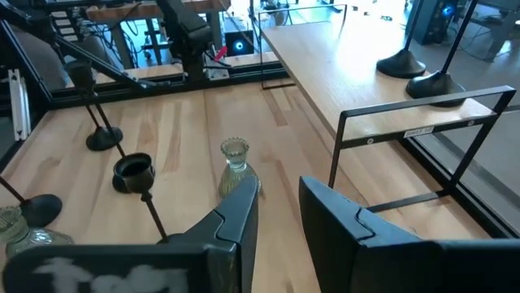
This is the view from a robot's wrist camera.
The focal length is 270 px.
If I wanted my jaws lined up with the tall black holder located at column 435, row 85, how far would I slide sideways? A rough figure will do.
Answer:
From here, 207 mm to the right.
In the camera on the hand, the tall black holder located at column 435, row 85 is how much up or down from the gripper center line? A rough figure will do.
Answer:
That's 11 mm up, gripper frame.
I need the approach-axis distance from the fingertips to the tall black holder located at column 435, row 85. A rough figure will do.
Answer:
232 mm.
